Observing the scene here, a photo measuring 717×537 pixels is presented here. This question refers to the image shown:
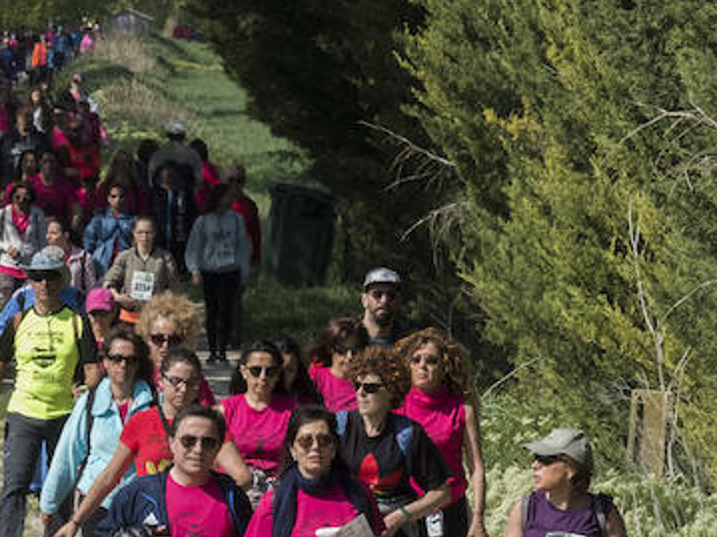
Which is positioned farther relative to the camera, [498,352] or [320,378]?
[498,352]

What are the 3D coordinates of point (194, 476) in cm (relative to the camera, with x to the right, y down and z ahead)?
(-59, 74, 1531)

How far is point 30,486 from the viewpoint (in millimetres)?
22654

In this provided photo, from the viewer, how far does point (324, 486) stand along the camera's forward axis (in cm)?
1526

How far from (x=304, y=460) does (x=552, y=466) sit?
0.88 metres

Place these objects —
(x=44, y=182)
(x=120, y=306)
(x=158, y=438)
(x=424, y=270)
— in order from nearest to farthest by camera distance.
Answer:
(x=158, y=438), (x=120, y=306), (x=44, y=182), (x=424, y=270)

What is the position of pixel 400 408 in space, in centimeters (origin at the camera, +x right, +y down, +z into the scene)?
(19, 63, 1922)

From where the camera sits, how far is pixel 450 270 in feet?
134

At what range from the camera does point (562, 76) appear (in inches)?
1177

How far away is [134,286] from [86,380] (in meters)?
8.74

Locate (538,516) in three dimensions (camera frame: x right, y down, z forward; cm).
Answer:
(63, 87, 1511)

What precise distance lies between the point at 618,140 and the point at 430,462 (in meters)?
9.85

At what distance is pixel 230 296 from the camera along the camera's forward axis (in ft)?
122

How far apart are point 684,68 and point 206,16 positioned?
30996mm

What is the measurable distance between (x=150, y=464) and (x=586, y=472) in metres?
2.85

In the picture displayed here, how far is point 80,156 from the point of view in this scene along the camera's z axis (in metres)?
46.5

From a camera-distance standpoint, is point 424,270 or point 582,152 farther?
point 424,270

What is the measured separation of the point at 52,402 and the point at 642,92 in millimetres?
6954

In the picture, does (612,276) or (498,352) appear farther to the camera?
(498,352)

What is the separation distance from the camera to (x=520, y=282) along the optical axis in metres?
31.2

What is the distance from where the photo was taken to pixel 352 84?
46.7 meters

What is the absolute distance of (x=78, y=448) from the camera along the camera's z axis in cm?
2050

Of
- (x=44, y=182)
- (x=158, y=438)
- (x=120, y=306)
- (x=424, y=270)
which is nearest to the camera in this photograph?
(x=158, y=438)
